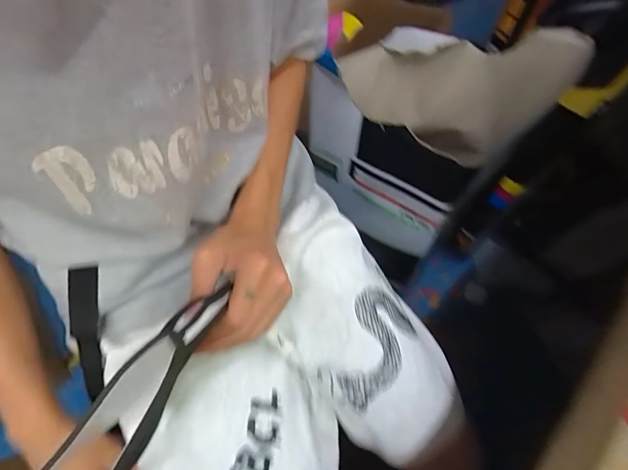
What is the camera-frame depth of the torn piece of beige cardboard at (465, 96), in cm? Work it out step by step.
Opposite edges: (342, 80), (593, 54)
Actual span across the line of sight ≈ 45.4 cm
Span in pixels = √((593 - 342)² + (80 - 54)²) = 252 px
Focal length ≈ 360 px
Depth = focal length · actual span / span in pixels = 360 · 45.4 / 252 = 64.9 cm
